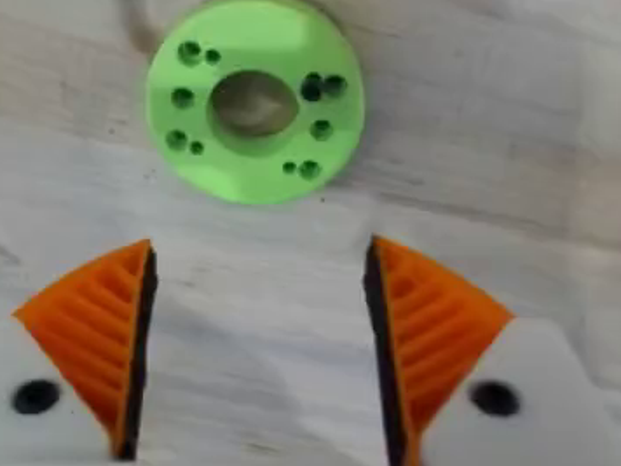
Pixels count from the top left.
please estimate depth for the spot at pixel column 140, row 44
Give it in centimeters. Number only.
26.0
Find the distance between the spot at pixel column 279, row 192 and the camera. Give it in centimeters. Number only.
27.5
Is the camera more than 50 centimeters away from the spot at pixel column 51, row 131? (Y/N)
N.
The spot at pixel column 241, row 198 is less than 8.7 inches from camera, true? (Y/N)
N.
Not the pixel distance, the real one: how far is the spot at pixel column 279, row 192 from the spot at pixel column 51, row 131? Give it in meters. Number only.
0.110
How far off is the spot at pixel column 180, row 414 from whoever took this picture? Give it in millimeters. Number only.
393
